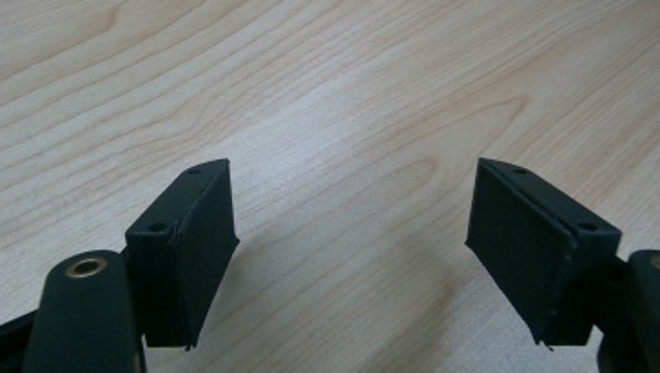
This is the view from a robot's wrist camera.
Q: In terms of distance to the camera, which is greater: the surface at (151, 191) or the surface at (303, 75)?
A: the surface at (303, 75)
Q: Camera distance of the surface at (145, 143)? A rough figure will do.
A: 126 mm
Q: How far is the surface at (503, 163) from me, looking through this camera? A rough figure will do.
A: 92 mm
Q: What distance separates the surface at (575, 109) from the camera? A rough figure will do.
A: 147 mm
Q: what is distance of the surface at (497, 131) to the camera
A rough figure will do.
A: 139 mm
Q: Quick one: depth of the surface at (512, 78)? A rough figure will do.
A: 153 mm
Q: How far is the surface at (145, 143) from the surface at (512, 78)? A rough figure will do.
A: 136 mm
